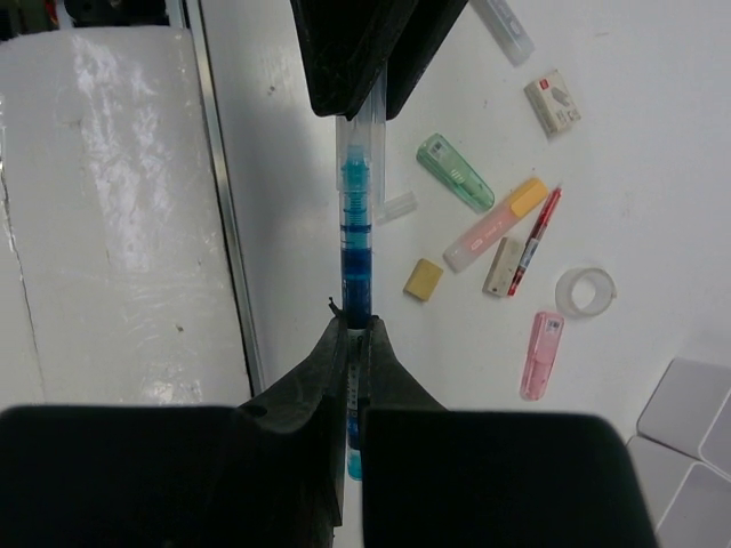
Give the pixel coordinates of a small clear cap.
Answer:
(396,206)

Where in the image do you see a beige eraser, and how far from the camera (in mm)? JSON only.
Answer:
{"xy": [501, 266], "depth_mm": 413}

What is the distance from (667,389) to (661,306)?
86mm

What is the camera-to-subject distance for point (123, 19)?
0.34m

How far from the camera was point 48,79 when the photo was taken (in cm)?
33.1

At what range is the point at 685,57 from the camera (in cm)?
47.4

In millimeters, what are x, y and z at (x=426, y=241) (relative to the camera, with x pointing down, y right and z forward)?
(-26, 46, 405)

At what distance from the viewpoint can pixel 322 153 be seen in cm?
38.3

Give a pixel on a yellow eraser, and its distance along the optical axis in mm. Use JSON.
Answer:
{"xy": [423, 280], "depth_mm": 394}

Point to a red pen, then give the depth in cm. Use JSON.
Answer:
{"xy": [536, 242], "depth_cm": 42.5}

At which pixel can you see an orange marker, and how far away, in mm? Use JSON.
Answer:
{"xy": [497, 224], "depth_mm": 408}

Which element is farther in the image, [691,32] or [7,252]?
[691,32]

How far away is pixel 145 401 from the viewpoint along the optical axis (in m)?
0.35

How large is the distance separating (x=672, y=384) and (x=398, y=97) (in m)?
0.47

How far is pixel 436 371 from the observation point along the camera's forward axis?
0.41 metres

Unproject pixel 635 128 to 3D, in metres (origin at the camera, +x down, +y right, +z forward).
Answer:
(-0.147, 0.269, 0.459)

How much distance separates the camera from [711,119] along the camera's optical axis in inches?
19.01

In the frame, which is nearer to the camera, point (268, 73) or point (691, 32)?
point (268, 73)

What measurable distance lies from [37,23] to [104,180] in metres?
0.13

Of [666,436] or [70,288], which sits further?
[666,436]

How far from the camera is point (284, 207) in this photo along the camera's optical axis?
1.233 ft

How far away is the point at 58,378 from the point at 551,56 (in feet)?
1.69

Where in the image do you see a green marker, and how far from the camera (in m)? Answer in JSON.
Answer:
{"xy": [456, 171], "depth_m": 0.399}
